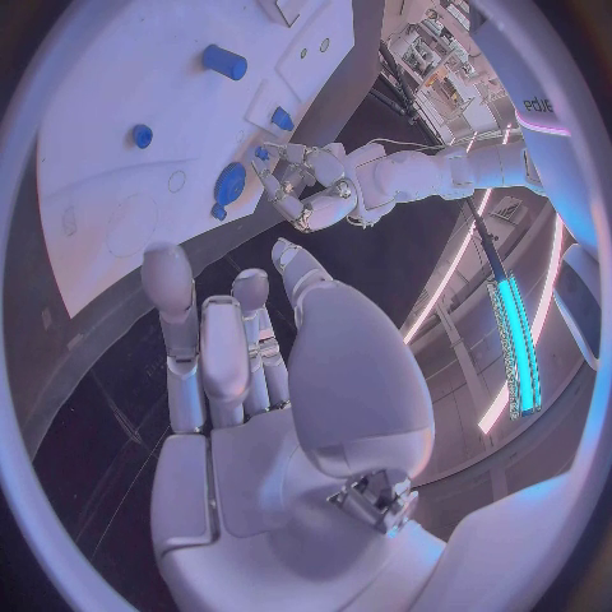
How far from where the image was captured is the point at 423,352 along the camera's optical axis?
7.570 feet

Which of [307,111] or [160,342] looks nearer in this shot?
[307,111]

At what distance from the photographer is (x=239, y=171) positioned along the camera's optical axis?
230mm

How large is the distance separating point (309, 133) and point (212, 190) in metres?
0.306

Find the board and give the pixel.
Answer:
(115, 217)

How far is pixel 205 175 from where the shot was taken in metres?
0.189

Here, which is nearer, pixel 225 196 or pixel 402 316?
pixel 225 196

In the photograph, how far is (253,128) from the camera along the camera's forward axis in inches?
7.83

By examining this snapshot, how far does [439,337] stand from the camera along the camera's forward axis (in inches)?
85.39

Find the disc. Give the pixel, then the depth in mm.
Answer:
(230,188), 233 mm

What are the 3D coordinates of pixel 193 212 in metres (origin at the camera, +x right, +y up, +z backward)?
(-0.158, 0.111, -0.213)

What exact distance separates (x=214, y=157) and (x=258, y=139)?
0.089 meters

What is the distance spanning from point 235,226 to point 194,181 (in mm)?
211

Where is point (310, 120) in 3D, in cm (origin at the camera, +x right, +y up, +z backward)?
(2.5, 35.2, -31.9)

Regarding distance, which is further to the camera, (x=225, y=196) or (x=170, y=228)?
(x=225, y=196)

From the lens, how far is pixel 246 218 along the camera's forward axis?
41.6 centimetres

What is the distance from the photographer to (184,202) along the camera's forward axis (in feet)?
0.604

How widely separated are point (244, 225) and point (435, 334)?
118.14 inches

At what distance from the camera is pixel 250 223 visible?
1.534 feet
